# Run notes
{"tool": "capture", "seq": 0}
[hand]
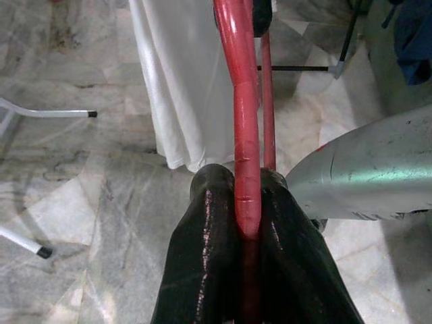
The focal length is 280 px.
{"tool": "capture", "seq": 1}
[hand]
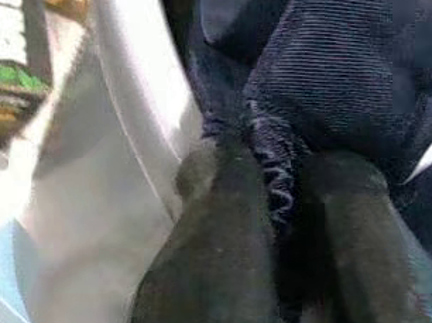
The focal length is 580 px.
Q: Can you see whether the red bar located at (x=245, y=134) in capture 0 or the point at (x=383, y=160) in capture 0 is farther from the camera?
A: Out of the red bar located at (x=245, y=134) in capture 0 and the point at (x=383, y=160) in capture 0, the one further from the camera is the point at (x=383, y=160) in capture 0.
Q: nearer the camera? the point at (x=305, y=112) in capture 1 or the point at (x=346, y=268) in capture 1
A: In the comparison between the point at (x=305, y=112) in capture 1 and the point at (x=346, y=268) in capture 1, the closer to the camera is the point at (x=346, y=268) in capture 1.
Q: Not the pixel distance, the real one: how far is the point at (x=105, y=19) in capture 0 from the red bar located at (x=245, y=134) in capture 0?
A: A string stretched from the point at (x=105, y=19) in capture 0 to the red bar located at (x=245, y=134) in capture 0 would measure 143.5 centimetres.
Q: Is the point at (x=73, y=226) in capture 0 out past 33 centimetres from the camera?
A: yes
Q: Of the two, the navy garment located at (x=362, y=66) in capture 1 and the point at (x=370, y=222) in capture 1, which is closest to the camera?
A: Of the point at (x=370, y=222) in capture 1 and the navy garment located at (x=362, y=66) in capture 1, the one nearer the lens is the point at (x=370, y=222) in capture 1.
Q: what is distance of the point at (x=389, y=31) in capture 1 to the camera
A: From the lens, the point at (x=389, y=31) in capture 1 is about 10.2 centimetres away.
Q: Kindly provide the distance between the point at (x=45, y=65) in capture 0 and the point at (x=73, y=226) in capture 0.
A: Measured in 3D, the distance from the point at (x=45, y=65) in capture 0 to the point at (x=73, y=226) in capture 0 is 70.5 centimetres.
